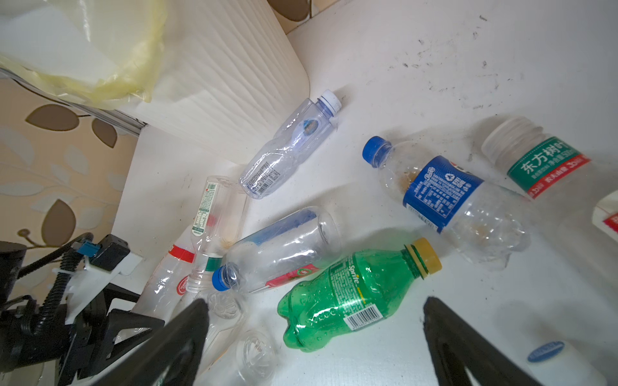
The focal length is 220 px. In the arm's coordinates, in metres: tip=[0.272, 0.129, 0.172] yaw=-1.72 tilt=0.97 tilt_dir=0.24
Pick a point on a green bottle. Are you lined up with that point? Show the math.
Green bottle: at (354, 291)
Going straight down, the gripper lands at: (378, 301)
Error right in the image ≈ -0.019 m
Error up in the image ≈ 0.007 m
Image right, in the arm's axes = (cos(yaw), sin(yaw)) = (cos(-1.72), sin(-1.72)) = (-0.149, -0.989)
Image up, in the arm's axes = (-sin(yaw), cos(yaw)) = (0.989, -0.149)
Move = error right × image right + error up × image up = -0.019 × (-0.149, -0.989) + 0.007 × (0.989, -0.149) = (0.010, 0.018) m
Goal = tip + move = (0.272, 0.129) + (0.010, 0.018) = (0.282, 0.147) m
Length of the move = √(0.010² + 0.018²) = 0.021 m
Lined up (within 0.02 m)? 0.021 ≥ 0.02, so no
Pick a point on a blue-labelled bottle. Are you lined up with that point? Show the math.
Blue-labelled bottle: at (441, 190)
Going straight down, the gripper lands at: (378, 301)
Error right in the image ≈ 0.063 m
Error up in the image ≈ 0.081 m
Image right, in the arm's axes = (cos(yaw), sin(yaw)) = (cos(-1.72), sin(-1.72)) = (-0.149, -0.989)
Image up, in the arm's axes = (-sin(yaw), cos(yaw)) = (0.989, -0.149)
Move = error right × image right + error up × image up = 0.063 × (-0.149, -0.989) + 0.081 × (0.989, -0.149) = (0.071, -0.074) m
Goal = tip + move = (0.272, 0.129) + (0.071, -0.074) = (0.343, 0.055) m
Length of the move = √(0.071² + (-0.074)²) = 0.103 m
Lined up (within 0.02 m)? 0.103 ≥ 0.02, so no
